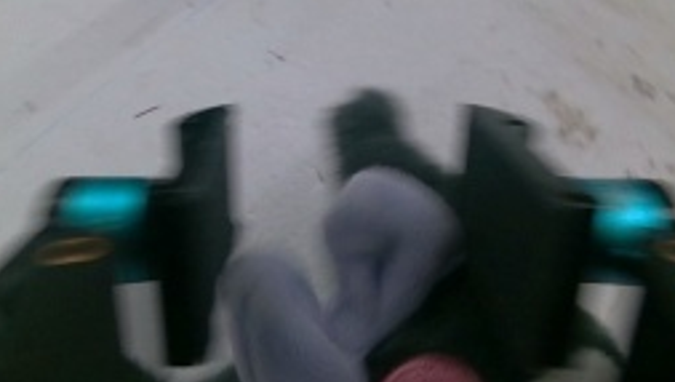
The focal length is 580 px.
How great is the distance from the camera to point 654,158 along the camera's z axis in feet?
0.602

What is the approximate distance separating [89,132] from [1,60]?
0.045 metres

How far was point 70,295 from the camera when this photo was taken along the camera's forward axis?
0.204 ft

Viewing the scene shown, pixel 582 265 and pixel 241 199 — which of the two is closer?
pixel 582 265

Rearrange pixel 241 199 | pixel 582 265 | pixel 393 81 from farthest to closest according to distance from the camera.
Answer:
pixel 393 81 > pixel 241 199 > pixel 582 265

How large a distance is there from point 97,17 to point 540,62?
15.4cm

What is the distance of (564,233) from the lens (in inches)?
3.18

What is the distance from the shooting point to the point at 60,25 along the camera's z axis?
19.4 centimetres

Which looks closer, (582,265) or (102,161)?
(582,265)

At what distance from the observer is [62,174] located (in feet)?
0.552

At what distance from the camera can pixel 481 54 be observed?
19.8 centimetres

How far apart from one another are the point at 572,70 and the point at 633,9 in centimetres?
4.0

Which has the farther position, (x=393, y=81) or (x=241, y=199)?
(x=393, y=81)

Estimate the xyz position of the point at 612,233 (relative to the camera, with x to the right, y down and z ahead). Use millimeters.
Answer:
(37, 6, 82)

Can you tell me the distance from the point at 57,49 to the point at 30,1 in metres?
0.027

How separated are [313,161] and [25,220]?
3.36 inches

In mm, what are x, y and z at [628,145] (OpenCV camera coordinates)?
(90, -14, 185)

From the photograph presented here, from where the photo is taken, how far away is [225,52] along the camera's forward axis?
19.2 cm

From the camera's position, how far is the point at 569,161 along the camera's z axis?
181mm

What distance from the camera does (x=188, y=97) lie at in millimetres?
183

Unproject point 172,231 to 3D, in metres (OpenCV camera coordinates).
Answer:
(-0.024, 0.006, 0.082)

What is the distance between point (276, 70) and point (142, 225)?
11.7 centimetres

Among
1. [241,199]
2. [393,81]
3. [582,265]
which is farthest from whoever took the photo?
[393,81]
